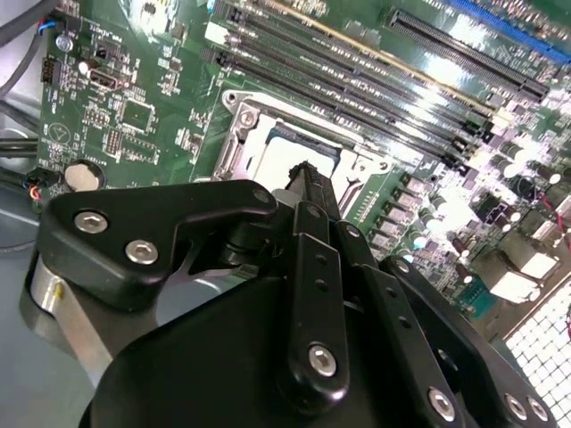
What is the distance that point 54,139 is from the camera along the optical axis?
0.206 meters

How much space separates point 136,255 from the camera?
0.072 meters

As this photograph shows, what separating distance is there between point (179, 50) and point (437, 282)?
22.0 cm

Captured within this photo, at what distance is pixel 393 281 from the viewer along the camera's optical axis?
103mm

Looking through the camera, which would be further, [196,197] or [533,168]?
[533,168]

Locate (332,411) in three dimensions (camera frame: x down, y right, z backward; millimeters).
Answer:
(37, 9, -64)

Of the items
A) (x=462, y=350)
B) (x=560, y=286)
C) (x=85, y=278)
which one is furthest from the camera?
(x=560, y=286)

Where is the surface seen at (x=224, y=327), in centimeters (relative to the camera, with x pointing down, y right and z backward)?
(2.4, -1.2, -7.2)

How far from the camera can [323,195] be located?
147 mm

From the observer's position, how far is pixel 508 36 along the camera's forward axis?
173 millimetres

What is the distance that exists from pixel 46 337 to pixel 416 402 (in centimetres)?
8.2

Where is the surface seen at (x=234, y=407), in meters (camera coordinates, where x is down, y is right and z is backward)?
(0.033, -0.008, -0.058)

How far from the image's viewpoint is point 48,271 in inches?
2.88

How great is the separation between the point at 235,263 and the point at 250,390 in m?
0.053

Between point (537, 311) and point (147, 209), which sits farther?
point (537, 311)

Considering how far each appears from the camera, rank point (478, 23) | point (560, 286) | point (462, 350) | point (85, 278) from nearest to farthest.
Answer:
point (85, 278), point (462, 350), point (478, 23), point (560, 286)

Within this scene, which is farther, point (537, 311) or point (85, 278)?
point (537, 311)

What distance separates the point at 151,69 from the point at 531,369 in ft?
0.884

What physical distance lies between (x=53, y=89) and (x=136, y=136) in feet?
0.162

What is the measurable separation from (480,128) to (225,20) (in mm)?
138

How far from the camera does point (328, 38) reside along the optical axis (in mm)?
175

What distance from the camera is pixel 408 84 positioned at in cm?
18.4

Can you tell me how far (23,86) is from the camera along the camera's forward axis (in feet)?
0.677
